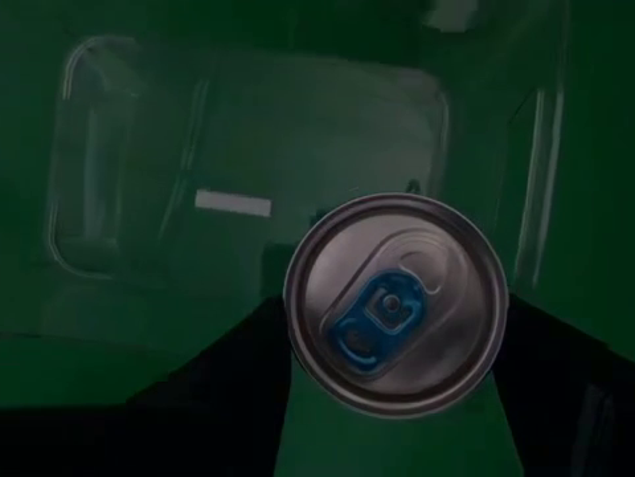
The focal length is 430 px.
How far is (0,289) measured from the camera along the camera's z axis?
0.265 metres

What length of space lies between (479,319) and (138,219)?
22.3cm

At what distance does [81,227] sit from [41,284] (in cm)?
4.2

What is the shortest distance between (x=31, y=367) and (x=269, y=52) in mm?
237

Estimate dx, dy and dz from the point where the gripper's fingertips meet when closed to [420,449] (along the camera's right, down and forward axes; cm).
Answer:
(4.2, 10.0, 13.0)

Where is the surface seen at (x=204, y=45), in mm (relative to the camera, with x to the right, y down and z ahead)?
(-66, -113, 254)

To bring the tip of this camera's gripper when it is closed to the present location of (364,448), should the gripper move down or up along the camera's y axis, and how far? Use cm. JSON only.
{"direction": "down", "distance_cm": 10.2}

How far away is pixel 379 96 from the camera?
0.813 ft

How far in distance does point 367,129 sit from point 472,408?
16.8cm

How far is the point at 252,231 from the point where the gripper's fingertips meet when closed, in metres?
0.159

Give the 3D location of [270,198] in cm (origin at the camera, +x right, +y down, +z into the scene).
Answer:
(-2.7, -2.4, 25.4)

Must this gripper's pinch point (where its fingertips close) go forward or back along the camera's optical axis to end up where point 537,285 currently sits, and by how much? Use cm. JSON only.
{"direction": "forward", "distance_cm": 10.4}

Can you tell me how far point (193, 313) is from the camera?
0.850 feet

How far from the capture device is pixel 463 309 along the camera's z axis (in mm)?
87

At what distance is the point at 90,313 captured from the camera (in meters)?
0.262

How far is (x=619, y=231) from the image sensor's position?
205 mm

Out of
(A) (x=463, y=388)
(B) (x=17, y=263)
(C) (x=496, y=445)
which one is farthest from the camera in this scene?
(B) (x=17, y=263)

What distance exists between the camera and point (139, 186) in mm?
259

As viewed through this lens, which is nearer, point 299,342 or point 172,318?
point 299,342

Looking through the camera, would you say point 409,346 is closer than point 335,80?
Yes

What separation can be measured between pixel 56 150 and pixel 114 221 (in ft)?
0.178

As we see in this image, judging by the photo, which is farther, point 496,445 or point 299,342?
point 496,445

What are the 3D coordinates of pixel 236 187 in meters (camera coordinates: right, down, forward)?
(-0.048, -0.030, 0.256)

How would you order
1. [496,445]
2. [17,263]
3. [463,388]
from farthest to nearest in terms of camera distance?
[17,263]
[496,445]
[463,388]

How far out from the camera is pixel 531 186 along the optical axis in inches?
8.43

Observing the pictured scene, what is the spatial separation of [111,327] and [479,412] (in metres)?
0.219

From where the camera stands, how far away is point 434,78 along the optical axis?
243mm
